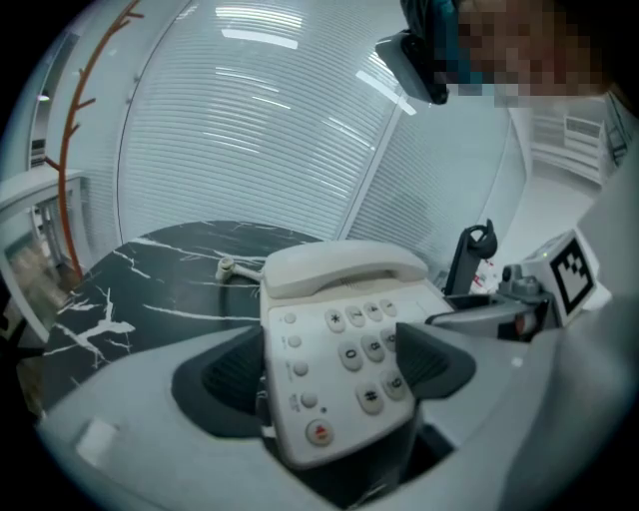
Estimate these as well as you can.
- If I'm looking through this camera, how far away is the spot at (357, 218)?
- Along the camera's viewing axis, the spot at (357, 218) is 66.5 cm out.
- How far back from the lens is the spot at (240, 173)?
- The spot at (240, 173) has a depth from the camera of 47.8 cm.
- From the camera's point of view, which is nearer: the spot at (218, 247) or the spot at (297, 178)?
- When the spot at (218, 247) and the spot at (297, 178) are compared by distance to the camera, the closer is the spot at (218, 247).
- which one is more distant the spot at (428, 157) or the spot at (290, 133)
- Between the spot at (428, 157) and the spot at (290, 133), the one lying at greater depth is the spot at (428, 157).
- What's the range from the camera to the spot at (439, 178)?
- The distance between the lens and the spot at (439, 178) is 66.6 cm.
- Work out how far the spot at (240, 173) is from the spot at (428, 157).
- Measured in 3D, the distance from the spot at (240, 173) to the spot at (428, 157) is 88.2 cm.
- how far the spot at (439, 178) from the spot at (290, 133)
- The distance of the spot at (439, 178) from the spot at (290, 133) is about 80.7 cm.
